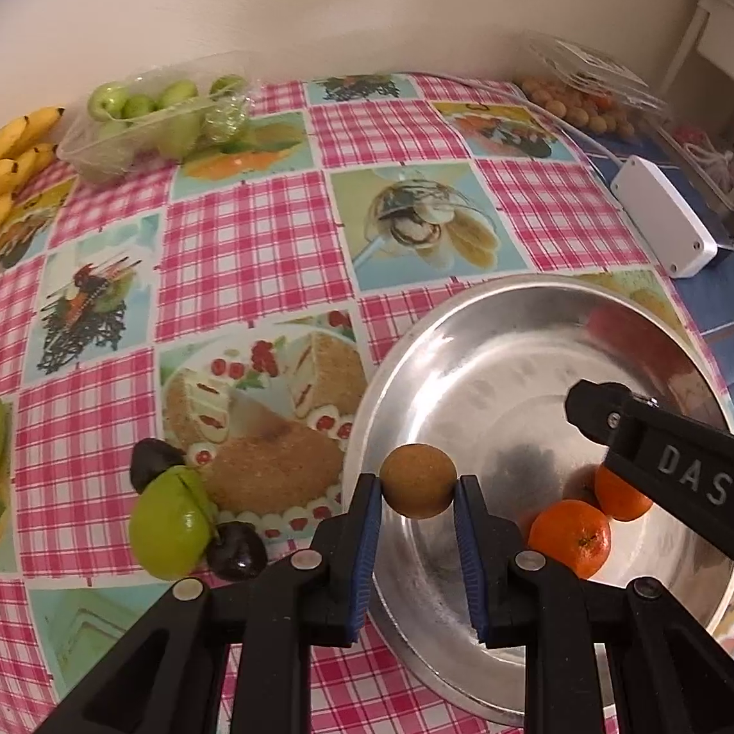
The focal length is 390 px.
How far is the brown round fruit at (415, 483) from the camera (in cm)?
12.6
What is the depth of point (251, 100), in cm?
24.8
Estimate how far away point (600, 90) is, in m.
0.286
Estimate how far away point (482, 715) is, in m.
0.115
